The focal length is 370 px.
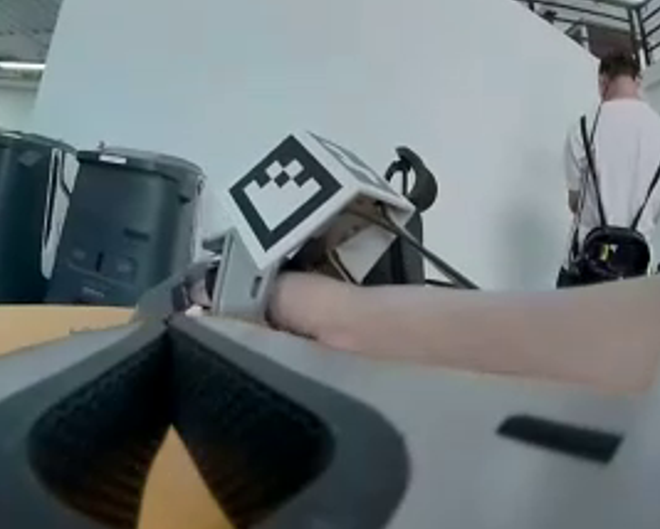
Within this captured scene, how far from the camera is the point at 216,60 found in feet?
7.001

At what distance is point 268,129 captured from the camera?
2213 millimetres

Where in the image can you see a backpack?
[611, 248]

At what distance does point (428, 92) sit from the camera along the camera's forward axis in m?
2.258

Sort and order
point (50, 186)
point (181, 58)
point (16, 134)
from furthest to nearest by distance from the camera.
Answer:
point (181, 58), point (50, 186), point (16, 134)

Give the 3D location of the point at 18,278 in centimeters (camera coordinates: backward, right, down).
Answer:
(-161.9, -163.4, 19.8)

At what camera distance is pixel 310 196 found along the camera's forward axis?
0.238 meters

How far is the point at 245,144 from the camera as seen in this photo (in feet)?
7.255

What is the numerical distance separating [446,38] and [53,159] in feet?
8.445

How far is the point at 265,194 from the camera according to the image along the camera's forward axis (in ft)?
0.813

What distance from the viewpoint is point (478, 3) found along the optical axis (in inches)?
87.44

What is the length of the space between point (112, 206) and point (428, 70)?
2030 millimetres

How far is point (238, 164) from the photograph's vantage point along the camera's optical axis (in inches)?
87.46

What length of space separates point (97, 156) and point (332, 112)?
56.53 inches

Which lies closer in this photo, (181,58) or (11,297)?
(11,297)

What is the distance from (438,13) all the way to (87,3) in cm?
268.3

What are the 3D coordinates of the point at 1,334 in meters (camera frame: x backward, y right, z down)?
(-0.324, -0.345, 0.109)

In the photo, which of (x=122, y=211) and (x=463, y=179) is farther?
(x=463, y=179)
